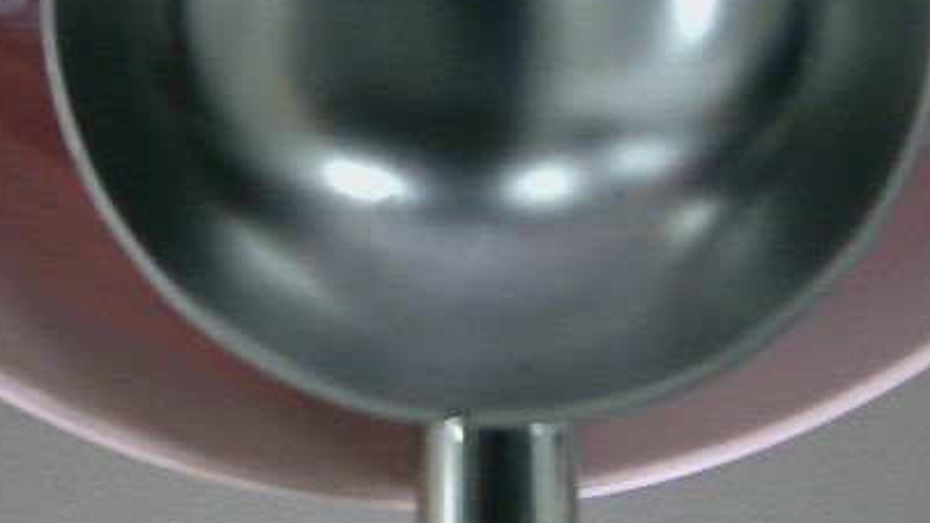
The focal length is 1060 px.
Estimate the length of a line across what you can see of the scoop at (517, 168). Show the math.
Actual span ≈ 8.8 cm
Endpoints: (82, 170), (908, 167)
Span in pixels = sqrt((908 - 82)^2 + (170 - 167)^2) = 826 px
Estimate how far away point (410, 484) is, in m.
0.13
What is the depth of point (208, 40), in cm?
12.8
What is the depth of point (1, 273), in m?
0.13
